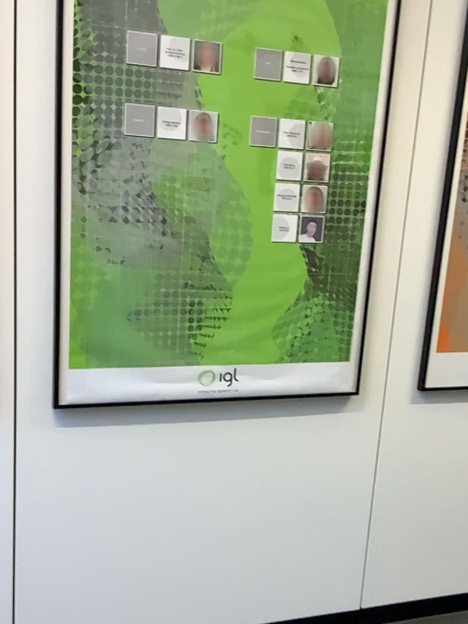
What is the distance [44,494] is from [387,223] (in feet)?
4.08

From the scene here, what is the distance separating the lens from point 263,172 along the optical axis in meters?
2.52

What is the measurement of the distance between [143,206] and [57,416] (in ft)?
2.00

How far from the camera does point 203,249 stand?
2.50m

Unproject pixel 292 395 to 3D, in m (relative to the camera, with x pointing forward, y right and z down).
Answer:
(2.71, 0.18, 0.25)

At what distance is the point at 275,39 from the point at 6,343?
1059mm

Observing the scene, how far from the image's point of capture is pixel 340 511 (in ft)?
9.43

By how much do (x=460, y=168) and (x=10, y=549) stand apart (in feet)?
5.59

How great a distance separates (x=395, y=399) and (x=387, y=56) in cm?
103

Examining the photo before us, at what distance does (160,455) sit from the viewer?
262 cm

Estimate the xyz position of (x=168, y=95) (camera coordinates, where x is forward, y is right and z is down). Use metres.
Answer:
(2.38, -0.16, -0.55)

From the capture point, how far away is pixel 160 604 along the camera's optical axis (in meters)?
2.72

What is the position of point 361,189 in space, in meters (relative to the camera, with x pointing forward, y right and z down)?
(2.63, 0.37, -0.35)

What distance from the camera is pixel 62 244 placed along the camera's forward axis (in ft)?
7.84

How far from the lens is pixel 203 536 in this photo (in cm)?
272

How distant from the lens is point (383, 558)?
2.98 meters

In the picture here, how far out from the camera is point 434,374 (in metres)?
2.88
